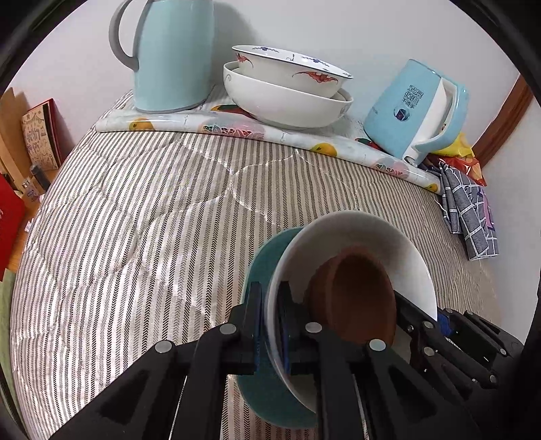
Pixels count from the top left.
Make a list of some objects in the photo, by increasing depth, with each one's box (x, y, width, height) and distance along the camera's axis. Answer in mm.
1. teal plate: [237, 227, 79, 202], 92 mm
2. brown bowl: [304, 246, 92, 99], 123 mm

